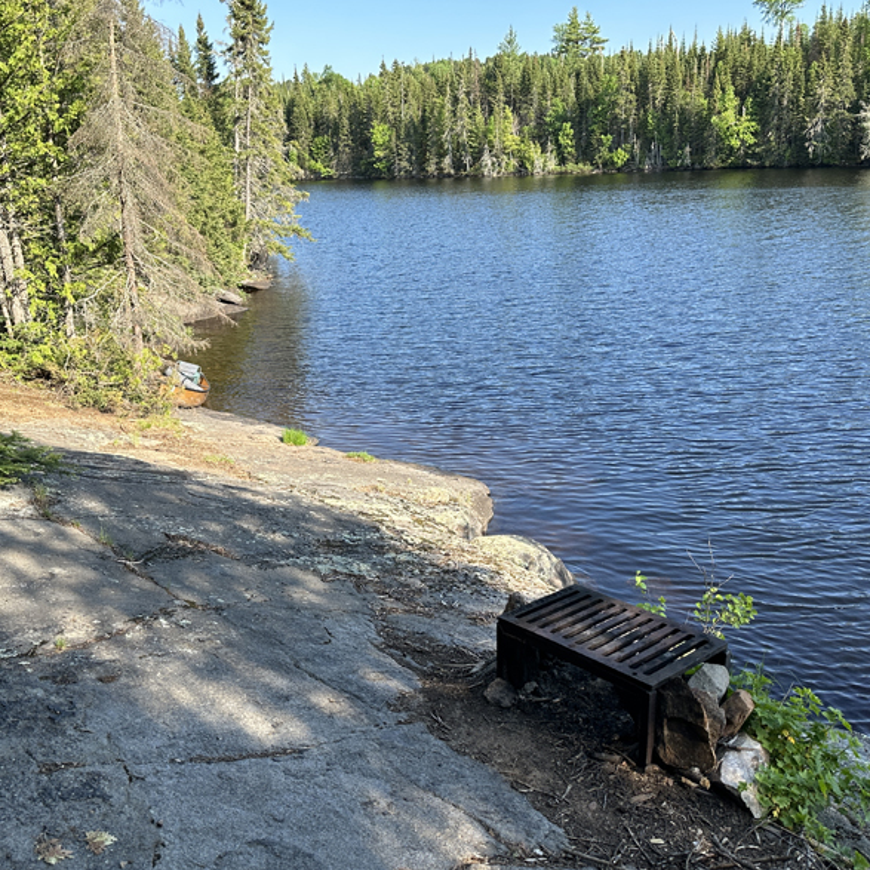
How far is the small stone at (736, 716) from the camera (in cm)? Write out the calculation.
Endpoints: (751, 695), (723, 737)
True size ≈ 36.3 cm
Size in the image = √((751 - 723)² + (737 - 695)²) = 50 px
Focal length ≈ 810 px
Distance = focal length · true size / size in the image = 810 · 36.3 / 50 = 588.1 cm
